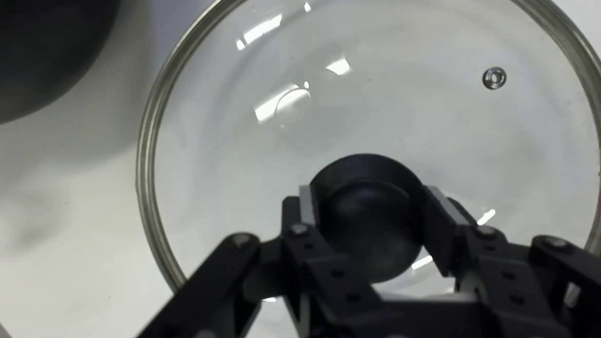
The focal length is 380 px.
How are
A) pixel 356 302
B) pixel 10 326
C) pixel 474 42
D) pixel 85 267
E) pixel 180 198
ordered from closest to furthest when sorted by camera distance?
pixel 356 302 → pixel 474 42 → pixel 180 198 → pixel 85 267 → pixel 10 326

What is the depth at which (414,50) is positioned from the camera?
8.89 inches

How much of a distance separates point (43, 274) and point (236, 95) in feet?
0.780

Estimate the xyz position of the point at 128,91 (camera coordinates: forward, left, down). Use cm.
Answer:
(26.0, 11.8, -5.4)

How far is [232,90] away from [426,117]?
12.6 centimetres

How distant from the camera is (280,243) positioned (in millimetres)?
125

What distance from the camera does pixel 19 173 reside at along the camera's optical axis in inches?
11.45

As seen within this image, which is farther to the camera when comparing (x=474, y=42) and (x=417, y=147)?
(x=417, y=147)

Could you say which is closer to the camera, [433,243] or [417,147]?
[433,243]

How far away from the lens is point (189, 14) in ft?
0.780

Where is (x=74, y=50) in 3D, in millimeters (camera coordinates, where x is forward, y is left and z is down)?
(199, 120, -63)

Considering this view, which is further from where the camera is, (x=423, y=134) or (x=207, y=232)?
(x=207, y=232)

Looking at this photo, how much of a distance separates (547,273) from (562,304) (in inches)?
0.47

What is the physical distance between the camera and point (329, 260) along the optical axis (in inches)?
4.04

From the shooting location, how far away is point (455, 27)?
0.720 ft

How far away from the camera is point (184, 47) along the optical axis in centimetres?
19.9

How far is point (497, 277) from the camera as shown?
0.097 metres

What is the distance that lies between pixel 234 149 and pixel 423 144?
126 mm

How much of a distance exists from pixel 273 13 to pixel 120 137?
14.1 centimetres

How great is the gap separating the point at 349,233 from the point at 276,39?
13.7cm

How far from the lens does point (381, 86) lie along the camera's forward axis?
0.770ft

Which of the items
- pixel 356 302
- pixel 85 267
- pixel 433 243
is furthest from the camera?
pixel 85 267

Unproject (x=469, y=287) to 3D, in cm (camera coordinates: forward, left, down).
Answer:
(11.2, -5.0, 3.5)
